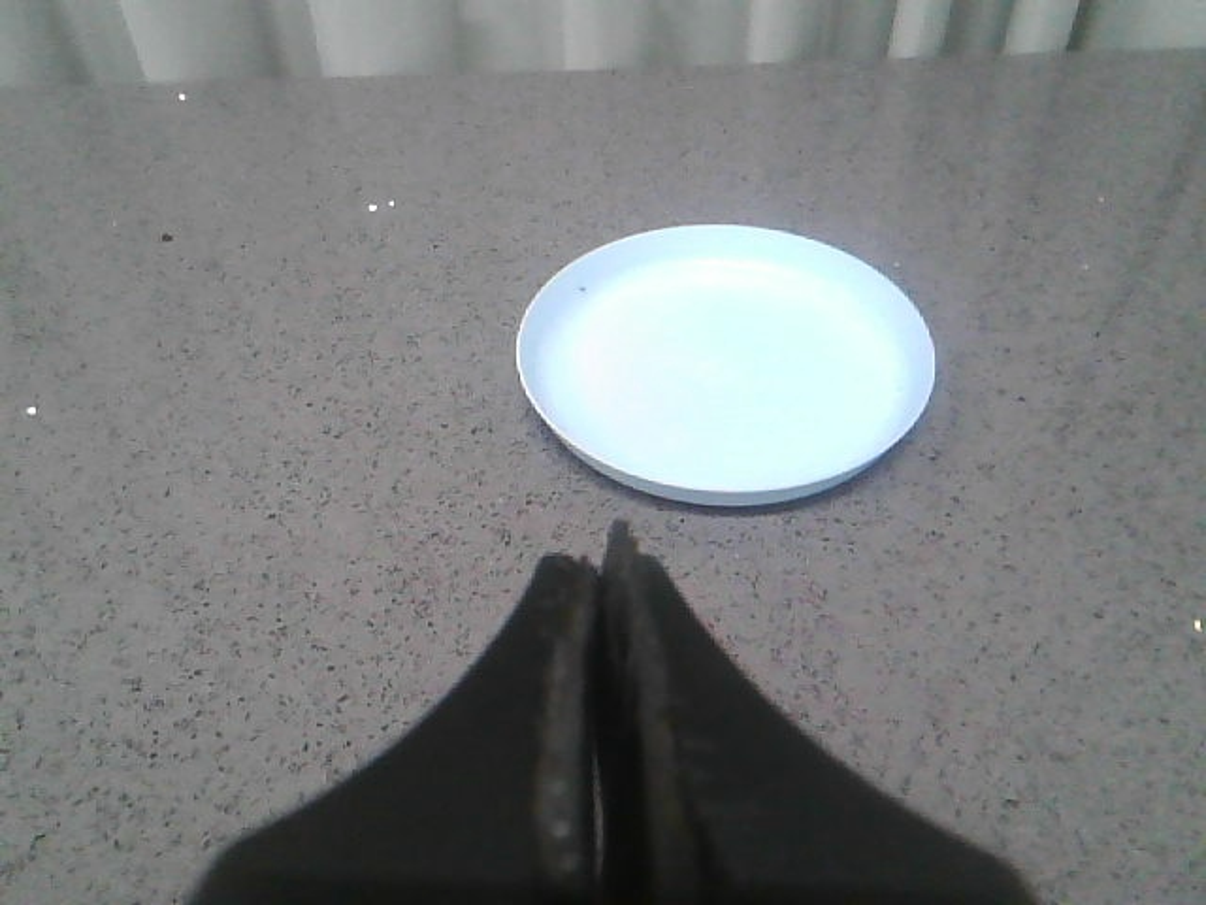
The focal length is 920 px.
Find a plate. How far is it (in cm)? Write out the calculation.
Pixel: (718, 366)
Edge pixels: (517, 364), (933, 364)
Size in pixels = 933 − 517 = 416 px
True size ≈ 18.0 cm
Depth = focal length × true size / size in pixels = 920 × 18.0 / 416 = 39.8 cm
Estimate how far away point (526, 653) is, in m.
0.092
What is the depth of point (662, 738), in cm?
7.8
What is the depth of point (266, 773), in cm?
29.3
